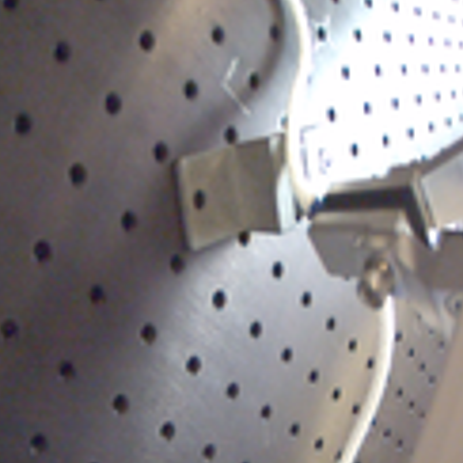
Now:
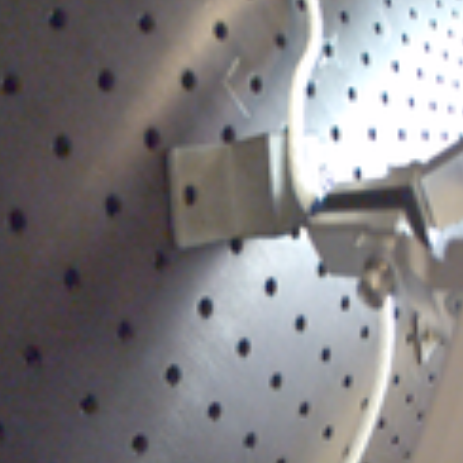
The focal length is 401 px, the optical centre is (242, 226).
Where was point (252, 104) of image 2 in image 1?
[251, 101]
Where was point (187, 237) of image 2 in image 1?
[199, 238]
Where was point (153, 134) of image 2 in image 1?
[161, 148]
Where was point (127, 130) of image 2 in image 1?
[136, 148]
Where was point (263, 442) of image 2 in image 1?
[278, 411]
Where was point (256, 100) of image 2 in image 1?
[255, 96]
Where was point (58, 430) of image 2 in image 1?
[94, 431]
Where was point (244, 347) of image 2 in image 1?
[256, 328]
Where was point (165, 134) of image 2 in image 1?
[172, 146]
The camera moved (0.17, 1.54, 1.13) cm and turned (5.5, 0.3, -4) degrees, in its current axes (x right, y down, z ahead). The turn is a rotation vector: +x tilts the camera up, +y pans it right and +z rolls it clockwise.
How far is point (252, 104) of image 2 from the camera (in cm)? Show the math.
Same point in image 1: (251, 101)
Lens distortion: too large to triangulate
Depth ≈ 17.6 cm
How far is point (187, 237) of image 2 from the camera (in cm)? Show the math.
Same point in image 1: (199, 238)
Lens distortion: small
Without the rotation = (199, 238) rotated by (-5.5, -0.3, 4) degrees = (194, 274)
Parallax in y = 274 - 237 = 37 px
Pixels from centre = 274 - 226 = 48 px
Depth = (focal length × move down - pixels from centre × move ahead) / parallax = (401 × 1.54 - 48 × 1.13) / 37 = (617.54 - 54.24) / 37 = 563.3 / 37 = 15.2 cm
